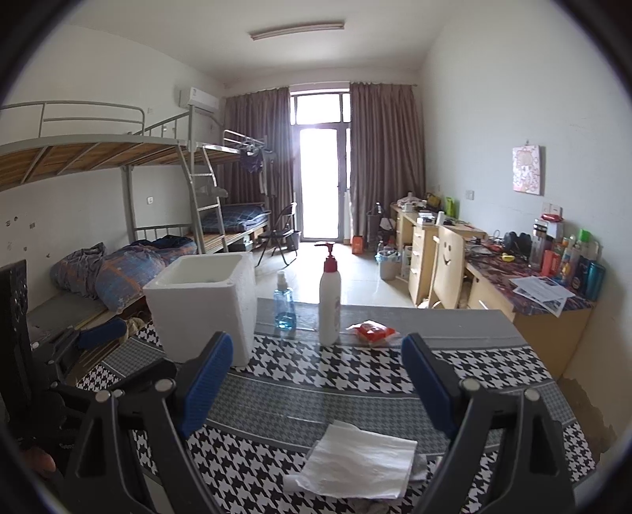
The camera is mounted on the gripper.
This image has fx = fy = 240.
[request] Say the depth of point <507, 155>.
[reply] ~114.8 centimeters
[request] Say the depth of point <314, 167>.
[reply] ~376.2 centimeters
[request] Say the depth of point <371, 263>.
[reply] ~316.9 centimeters
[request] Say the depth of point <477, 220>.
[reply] ~176.2 centimeters
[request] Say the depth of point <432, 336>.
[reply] ~46.5 centimeters
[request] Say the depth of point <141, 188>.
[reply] ~216.6 centimeters
